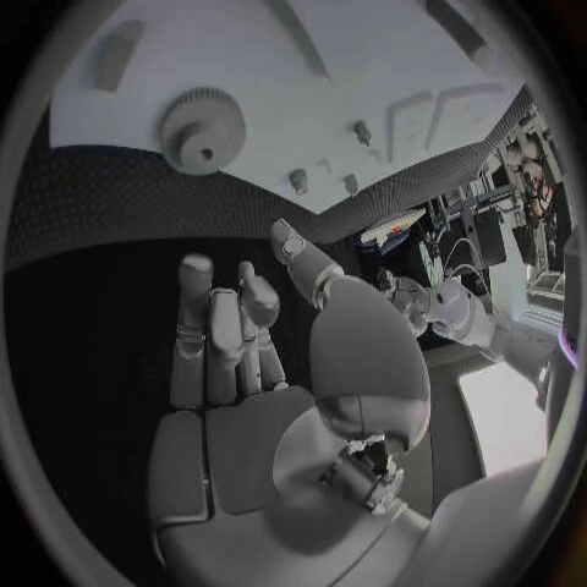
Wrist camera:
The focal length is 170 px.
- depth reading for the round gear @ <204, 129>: 7.1 cm
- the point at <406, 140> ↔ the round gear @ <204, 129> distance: 22.5 cm
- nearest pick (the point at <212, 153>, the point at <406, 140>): The point at <212, 153>
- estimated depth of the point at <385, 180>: 27.1 cm
